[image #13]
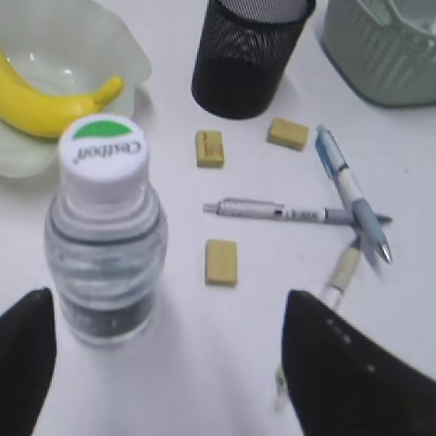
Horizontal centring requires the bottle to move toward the right.
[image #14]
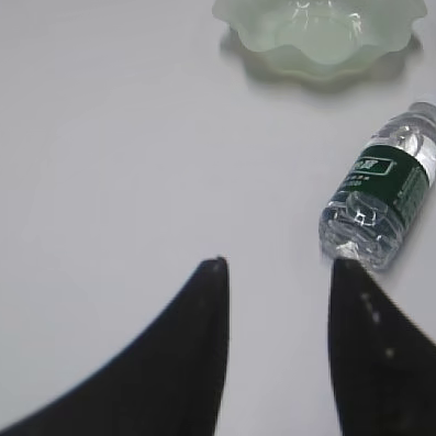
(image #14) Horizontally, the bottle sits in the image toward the right.
